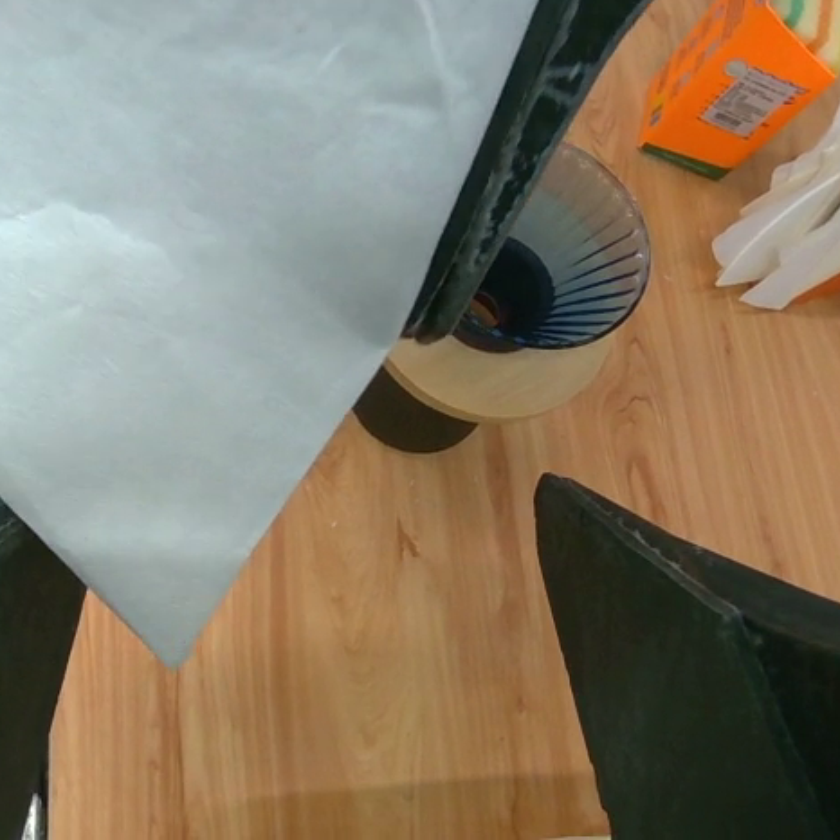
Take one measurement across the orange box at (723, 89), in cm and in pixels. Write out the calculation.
True size ~ 12.2 cm
Edge pixels: (658, 156), (786, 27)
Size in pixels = sqrt((786 - 658)**2 + (156 - 27)**2) = 182 px
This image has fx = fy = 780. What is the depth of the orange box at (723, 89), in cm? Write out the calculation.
Distance = focal length * true size / size in pixels = 780 * 12.2 / 182 = 52.3 cm
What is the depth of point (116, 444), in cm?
10.1
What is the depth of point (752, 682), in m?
0.077
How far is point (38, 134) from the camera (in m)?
0.086
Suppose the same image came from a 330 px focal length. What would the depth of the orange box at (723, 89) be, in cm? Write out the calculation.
Distance = focal length * true size / size in pixels = 330 * 12.2 / 182 = 22.1 cm
